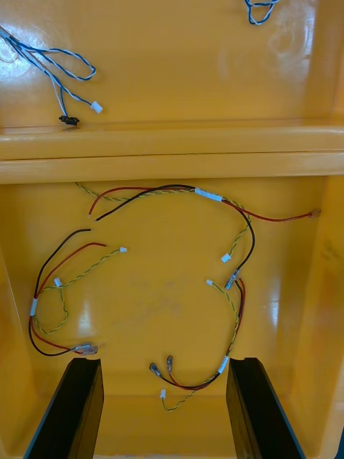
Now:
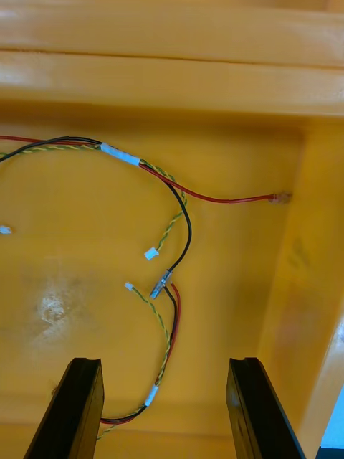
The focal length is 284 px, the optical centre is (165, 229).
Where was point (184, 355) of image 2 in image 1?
[248, 330]
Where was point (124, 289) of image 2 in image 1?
[205, 285]
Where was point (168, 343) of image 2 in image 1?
[237, 322]
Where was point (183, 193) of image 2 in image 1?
[249, 216]
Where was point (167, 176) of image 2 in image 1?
[239, 206]
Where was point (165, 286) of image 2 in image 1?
[235, 280]
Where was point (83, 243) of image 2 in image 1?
[177, 254]
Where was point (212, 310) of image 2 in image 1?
[268, 295]
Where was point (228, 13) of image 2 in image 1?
[290, 130]
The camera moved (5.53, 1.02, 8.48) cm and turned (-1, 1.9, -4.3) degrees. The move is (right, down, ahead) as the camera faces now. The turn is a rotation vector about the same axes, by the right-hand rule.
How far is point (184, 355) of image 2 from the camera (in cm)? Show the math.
In image 1: (248, 330)
Lens distortion: small
Without the rotation = (248, 330) rotated by (1, -1.9, 4.3) degrees = (230, 329)
Shift in x = 230 − 184 = 46 px
Pixels from centre = 230 − 165 = 65 px
Depth = (focal length × move right − pixels from centre × move ahead) ÷ shift = (284 × 5.53 − 65 × 8.48) ÷ 46 = (1570.52 − 551.2) ÷ 46 = 1019.32 ÷ 46 = 22.2 cm
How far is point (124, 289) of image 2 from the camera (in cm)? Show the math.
In image 1: (205, 285)
Lens distortion: small
Without the rotation = (205, 285) rotated by (1, -1.9, 4.3) degrees = (191, 282)
Shift in x = 191 − 124 = 67 px
Pixels from centre = 191 − 165 = 26 px
Depth = (focal length × move right − pixels from centre × move ahead) ÷ shift = (284 × 5.53 − 26 × 8.48) ÷ 67 = (1570.52 − 220.48) ÷ 67 = 1350.04 ÷ 67 = 20.1 cm
